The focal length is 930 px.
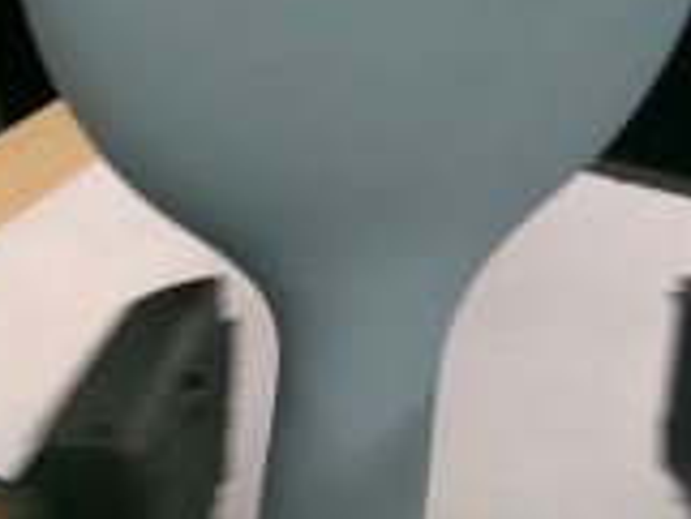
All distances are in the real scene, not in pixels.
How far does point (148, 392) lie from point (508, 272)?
35.5 centimetres

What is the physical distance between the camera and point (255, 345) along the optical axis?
1.262ft

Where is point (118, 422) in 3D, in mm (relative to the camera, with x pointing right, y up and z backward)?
(-17, -12, -71)

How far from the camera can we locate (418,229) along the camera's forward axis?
0.10m

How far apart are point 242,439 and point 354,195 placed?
0.26 metres

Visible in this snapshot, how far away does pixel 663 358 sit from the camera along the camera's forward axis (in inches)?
14.74

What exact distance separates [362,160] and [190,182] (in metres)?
0.02

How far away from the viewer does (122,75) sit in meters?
0.09

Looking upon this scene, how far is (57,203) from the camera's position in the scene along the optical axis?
0.47 metres

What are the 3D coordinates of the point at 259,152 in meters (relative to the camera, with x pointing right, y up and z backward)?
(-0.009, 0.011, -0.094)

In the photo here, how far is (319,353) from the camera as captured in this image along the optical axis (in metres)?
0.11

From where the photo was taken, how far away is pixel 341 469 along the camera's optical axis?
115 mm

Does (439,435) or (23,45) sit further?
(23,45)

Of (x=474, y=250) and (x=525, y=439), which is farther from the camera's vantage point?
(x=525, y=439)

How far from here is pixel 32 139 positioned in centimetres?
56.1

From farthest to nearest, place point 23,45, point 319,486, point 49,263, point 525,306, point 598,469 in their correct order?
1. point 23,45
2. point 49,263
3. point 525,306
4. point 598,469
5. point 319,486

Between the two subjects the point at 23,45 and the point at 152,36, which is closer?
the point at 152,36

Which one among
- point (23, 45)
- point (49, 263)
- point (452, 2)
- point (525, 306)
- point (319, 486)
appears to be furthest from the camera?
point (23, 45)

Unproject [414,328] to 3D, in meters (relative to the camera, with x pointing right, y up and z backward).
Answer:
(0.008, -0.008, -0.108)

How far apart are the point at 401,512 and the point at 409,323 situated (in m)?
0.03

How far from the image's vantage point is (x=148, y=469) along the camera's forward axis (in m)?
0.07

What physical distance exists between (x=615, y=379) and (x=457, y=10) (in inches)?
11.94
